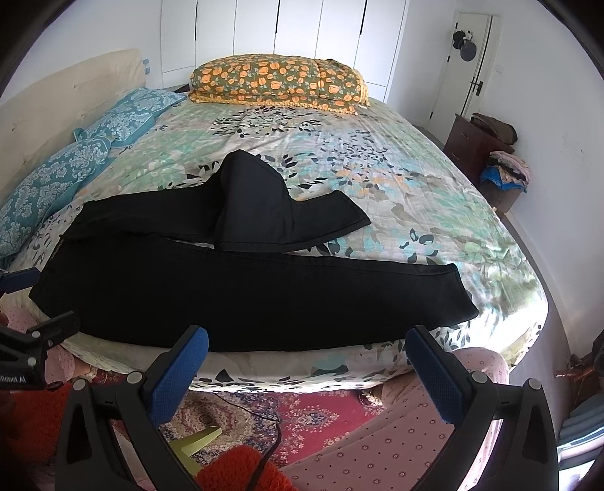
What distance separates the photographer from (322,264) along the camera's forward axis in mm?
386

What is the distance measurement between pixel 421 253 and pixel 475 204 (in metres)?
0.40

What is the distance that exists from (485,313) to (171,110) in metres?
1.62

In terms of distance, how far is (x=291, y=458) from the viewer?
0.50 metres

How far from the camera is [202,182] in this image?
547 millimetres

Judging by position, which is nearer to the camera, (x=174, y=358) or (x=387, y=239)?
(x=174, y=358)

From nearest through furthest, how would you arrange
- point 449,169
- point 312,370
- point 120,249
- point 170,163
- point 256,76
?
1. point 312,370
2. point 120,249
3. point 170,163
4. point 449,169
5. point 256,76

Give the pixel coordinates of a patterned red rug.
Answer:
(302,416)

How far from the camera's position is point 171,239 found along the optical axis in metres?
0.39

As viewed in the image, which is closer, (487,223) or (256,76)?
(487,223)

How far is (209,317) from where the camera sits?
30.8cm

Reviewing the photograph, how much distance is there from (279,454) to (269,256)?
1.931ft

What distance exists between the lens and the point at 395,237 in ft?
1.50

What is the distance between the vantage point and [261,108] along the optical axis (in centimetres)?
97.7

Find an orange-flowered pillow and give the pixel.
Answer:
[279,81]

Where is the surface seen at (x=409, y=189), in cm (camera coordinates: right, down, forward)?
(29.8, -20.1, 59.8)

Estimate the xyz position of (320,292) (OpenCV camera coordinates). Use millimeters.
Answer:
(22, 50, 352)

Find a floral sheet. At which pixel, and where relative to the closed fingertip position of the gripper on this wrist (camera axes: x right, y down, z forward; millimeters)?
[378, 170], offset (217, -305, 512)

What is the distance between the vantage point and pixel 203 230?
0.41 meters

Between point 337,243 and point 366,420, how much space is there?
572mm
